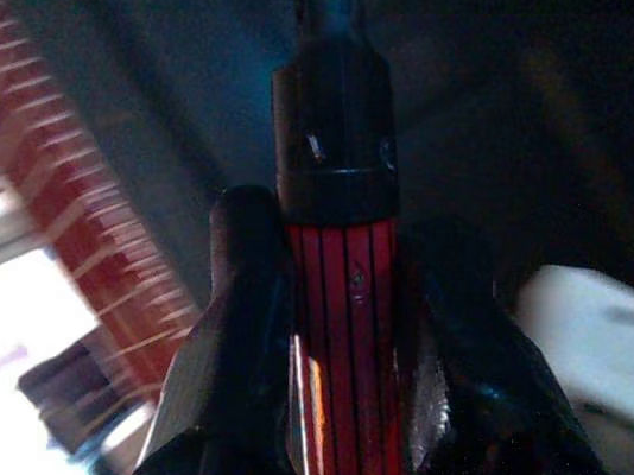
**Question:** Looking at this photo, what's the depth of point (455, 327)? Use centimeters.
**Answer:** about 6.6 centimeters

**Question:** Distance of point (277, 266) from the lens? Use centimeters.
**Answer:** about 8.1 centimeters

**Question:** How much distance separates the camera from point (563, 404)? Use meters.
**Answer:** about 0.060 meters

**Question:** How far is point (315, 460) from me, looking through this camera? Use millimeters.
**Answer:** about 97 millimeters

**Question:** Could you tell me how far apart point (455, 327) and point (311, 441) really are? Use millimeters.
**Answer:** about 44 millimeters

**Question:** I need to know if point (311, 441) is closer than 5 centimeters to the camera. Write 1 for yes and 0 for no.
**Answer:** 0

